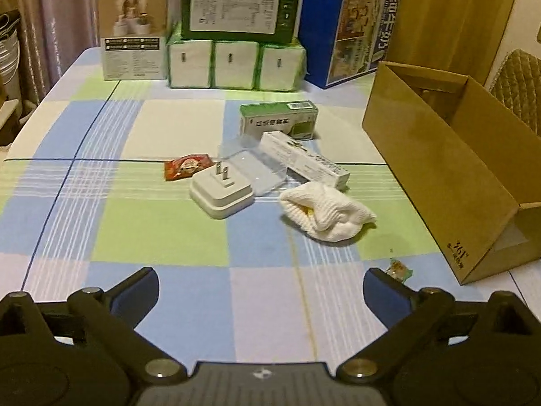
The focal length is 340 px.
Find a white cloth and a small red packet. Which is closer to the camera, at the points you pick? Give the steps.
White cloth: pixel (316, 207), depth ~ 36.3 cm
Small red packet: pixel (179, 169), depth ~ 43.8 cm
Compare the depths: 36.3 < 43.8
Answer: white cloth
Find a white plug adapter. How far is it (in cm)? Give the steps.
Position in the image: (221, 191)
Edge pixels: (196, 202), (245, 177)
Size in pixels = sqrt((245 - 196)**2 + (202 - 177)**2) = 55 px
Real size ~ 6.6 cm
Distance from the camera = focal length * real size / size in pixels = 340 * 6.6 / 55 = 40.8 cm
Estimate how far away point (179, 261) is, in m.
0.340
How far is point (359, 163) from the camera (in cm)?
50.5
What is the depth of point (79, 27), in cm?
134.7
